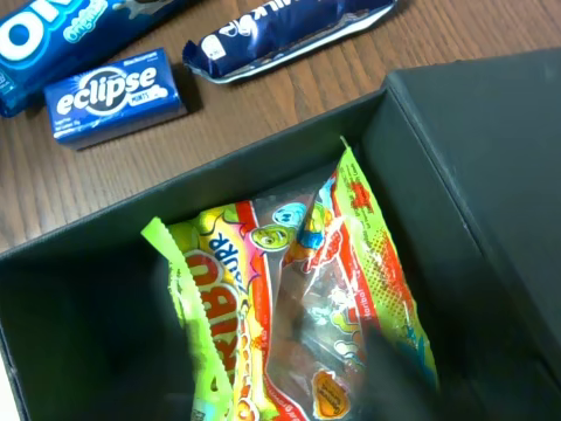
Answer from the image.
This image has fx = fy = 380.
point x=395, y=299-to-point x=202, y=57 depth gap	50 millimeters.
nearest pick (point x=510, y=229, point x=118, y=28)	Point x=510, y=229.
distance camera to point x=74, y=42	222 millimeters.
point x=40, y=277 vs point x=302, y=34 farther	Point x=302, y=34.
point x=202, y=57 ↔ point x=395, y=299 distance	173 millimeters.
